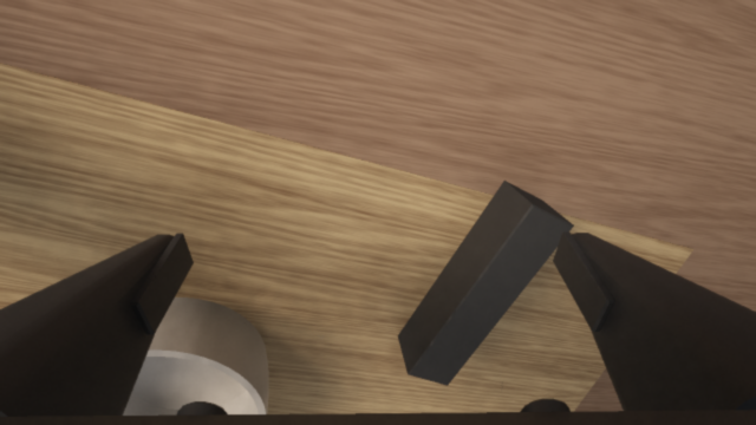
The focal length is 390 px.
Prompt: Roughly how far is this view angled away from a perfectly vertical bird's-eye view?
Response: Roughly 28°.

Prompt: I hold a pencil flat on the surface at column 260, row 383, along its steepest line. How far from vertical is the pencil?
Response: Roughly 2°.

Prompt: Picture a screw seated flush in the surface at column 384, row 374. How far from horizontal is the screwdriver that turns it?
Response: Roughly 90°.

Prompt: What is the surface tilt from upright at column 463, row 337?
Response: Roughly 90°.

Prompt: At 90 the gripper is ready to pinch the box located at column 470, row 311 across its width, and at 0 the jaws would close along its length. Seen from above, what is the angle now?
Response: Roughly 62°.

